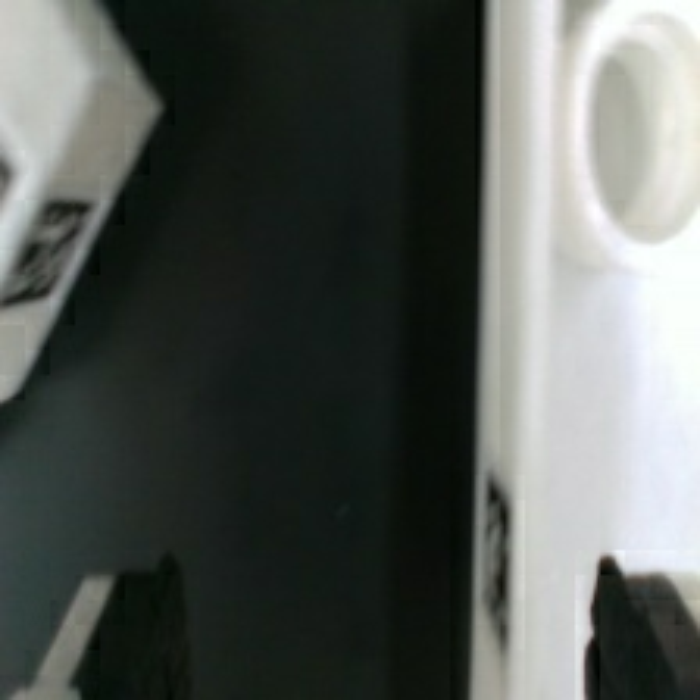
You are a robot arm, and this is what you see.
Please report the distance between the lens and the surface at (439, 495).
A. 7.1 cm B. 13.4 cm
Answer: B. 13.4 cm
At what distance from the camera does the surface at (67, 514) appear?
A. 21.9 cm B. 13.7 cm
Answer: B. 13.7 cm
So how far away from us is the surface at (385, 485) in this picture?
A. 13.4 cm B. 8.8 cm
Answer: A. 13.4 cm
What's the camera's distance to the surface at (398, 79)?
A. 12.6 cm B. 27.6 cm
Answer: A. 12.6 cm
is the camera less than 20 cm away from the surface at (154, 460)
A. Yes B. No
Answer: A. Yes
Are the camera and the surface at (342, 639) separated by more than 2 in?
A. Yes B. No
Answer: A. Yes
